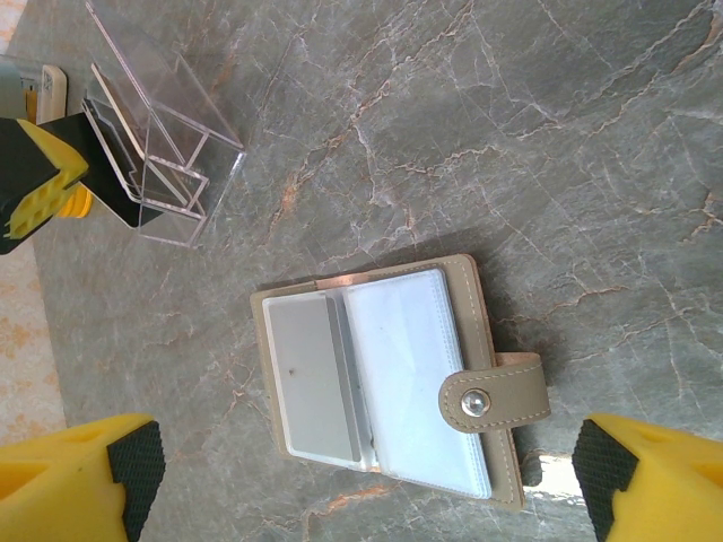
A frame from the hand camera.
Width-wise, the card holder at (508, 381) comes in at ten centimetres.
